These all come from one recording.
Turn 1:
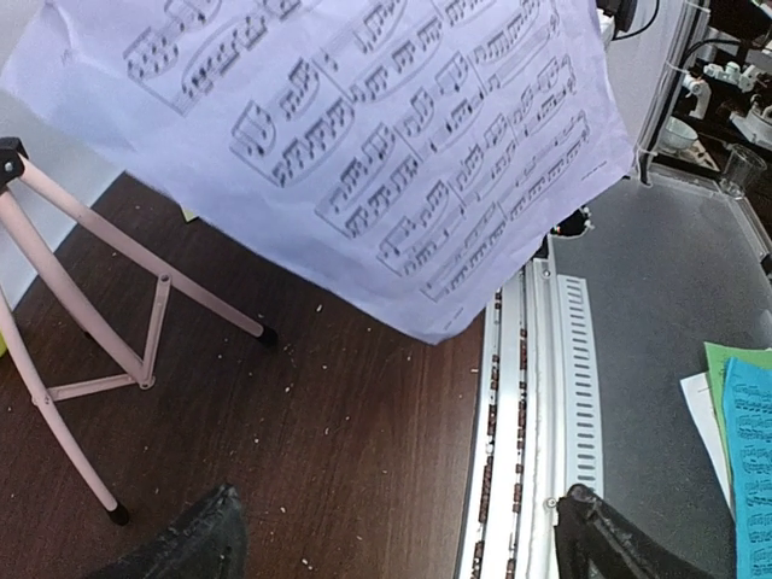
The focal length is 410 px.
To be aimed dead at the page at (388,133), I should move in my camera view up.
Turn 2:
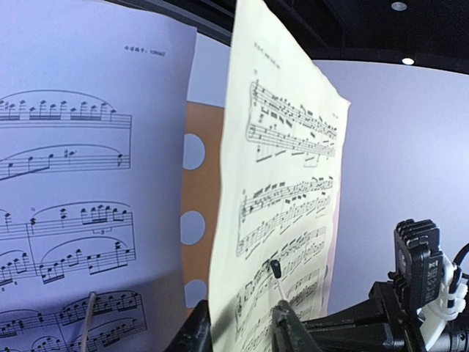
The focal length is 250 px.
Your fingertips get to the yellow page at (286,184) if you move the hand 2.0 centimeters to the right, 3.9 centimeters up and 4.1 centimeters forward.
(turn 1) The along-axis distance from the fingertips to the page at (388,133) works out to 8.9 centimeters.
